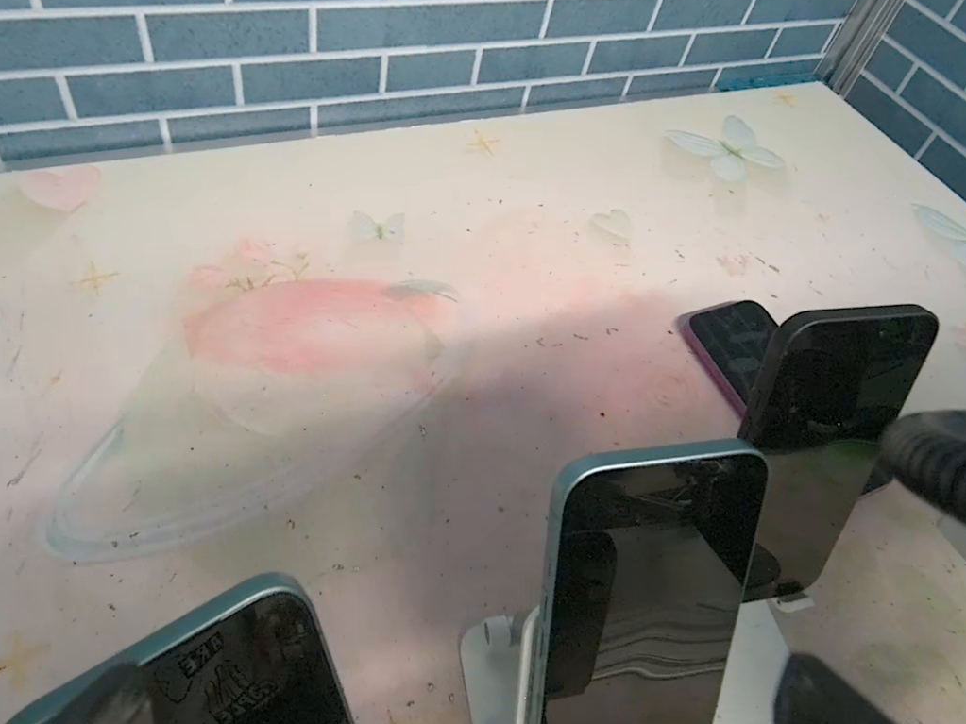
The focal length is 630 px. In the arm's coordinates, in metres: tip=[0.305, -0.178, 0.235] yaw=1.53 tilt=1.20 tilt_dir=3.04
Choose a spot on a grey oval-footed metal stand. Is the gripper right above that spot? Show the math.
Grey oval-footed metal stand: at (496, 656)
Where the gripper would land: below the image
Error right in the image ~ 0.058 m
Error up in the image ~ 0.067 m
Image right, in the arm's axes = (cos(yaw), sin(yaw)) = (cos(1.53), sin(1.53)) = (0.041, 0.999)
Image up, in the arm's axes = (-sin(yaw), cos(yaw)) = (-0.999, 0.041)
Move = error right * image right + error up * image up = 0.058 * (0.041, 0.999) + 0.067 * (-0.999, 0.041) = (-0.065, 0.061) m
Goal = tip + move = (0.305, -0.178) + (-0.065, 0.061) = (0.240, -0.117) m
Distance to move = sqrt((-0.065)**2 + 0.061**2) = 0.089 m
Lined up (within 0.02 m)? 0.089 >= 0.02, so no
